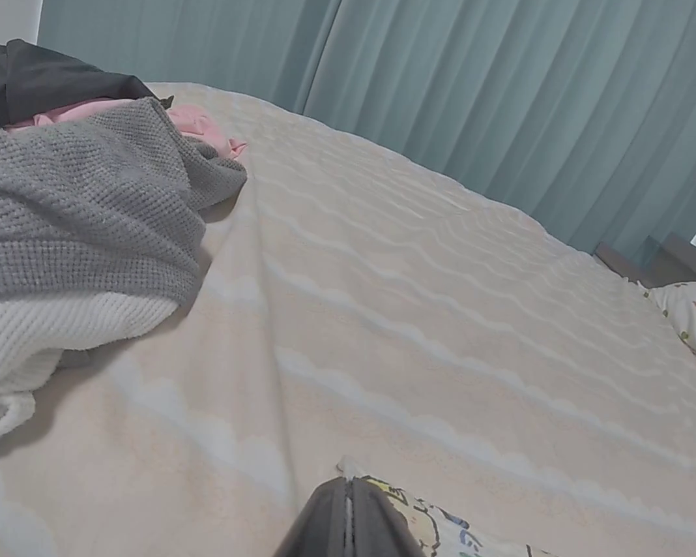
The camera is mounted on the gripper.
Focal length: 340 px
Which is nearer in depth, the surface at (203,319) or the surface at (497,392)?
[A] the surface at (497,392) [B] the surface at (203,319)
B

What distance separates the surface at (50,241) from the camera?
[A] 56 millimetres [B] 104 millimetres
B

Check the photo: how much farther is the surface at (262,190) than the surface at (79,235)?
[A] 251 millimetres [B] 156 millimetres [C] 403 millimetres
A

Let me know whether the surface at (553,543) is farther from the camera than 60 millimetres.
[A] Yes [B] No
A

